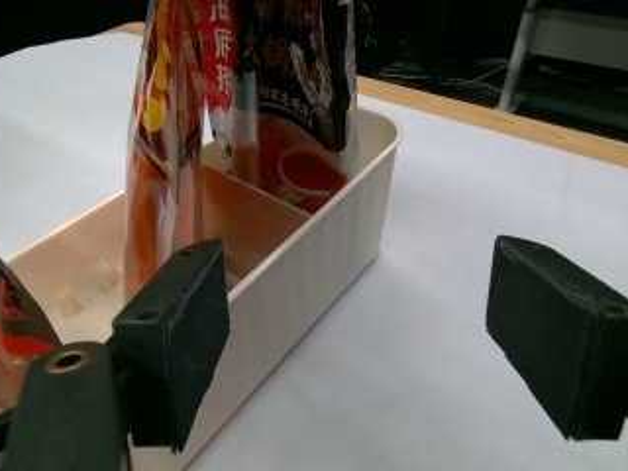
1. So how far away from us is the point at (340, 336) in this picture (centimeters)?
24.3 centimeters
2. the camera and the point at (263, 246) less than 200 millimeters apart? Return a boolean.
false
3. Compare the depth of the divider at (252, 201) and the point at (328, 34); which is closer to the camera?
the point at (328, 34)
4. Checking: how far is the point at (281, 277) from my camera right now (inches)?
7.0 inches
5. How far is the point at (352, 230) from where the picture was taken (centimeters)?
21.8 centimeters
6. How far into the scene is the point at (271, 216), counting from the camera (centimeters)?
24.5 centimeters
